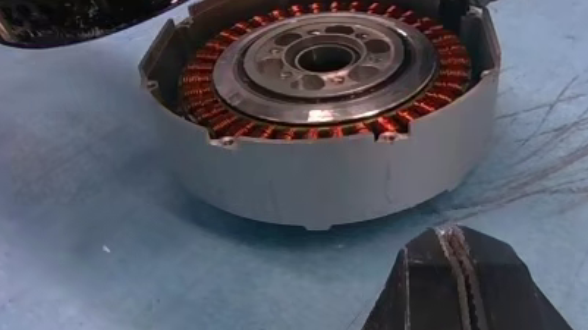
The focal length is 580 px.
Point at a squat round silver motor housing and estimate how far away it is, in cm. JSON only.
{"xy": [317, 185], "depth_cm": 12.8}
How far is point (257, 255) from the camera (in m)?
0.143
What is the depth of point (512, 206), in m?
0.153
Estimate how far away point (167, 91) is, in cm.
15.1
